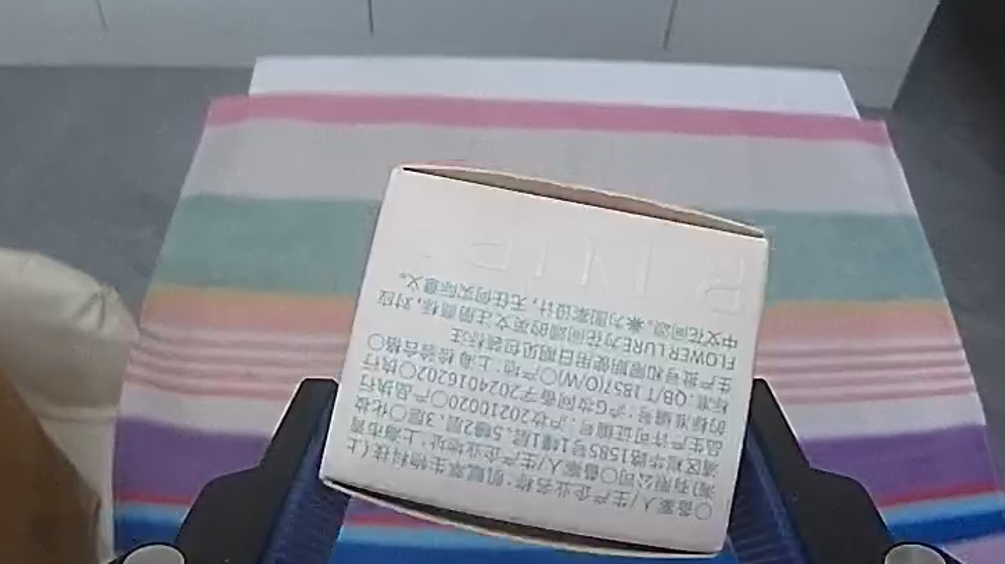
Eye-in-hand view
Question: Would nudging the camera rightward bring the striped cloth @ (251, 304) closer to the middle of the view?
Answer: no

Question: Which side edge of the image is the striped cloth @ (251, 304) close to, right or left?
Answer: left

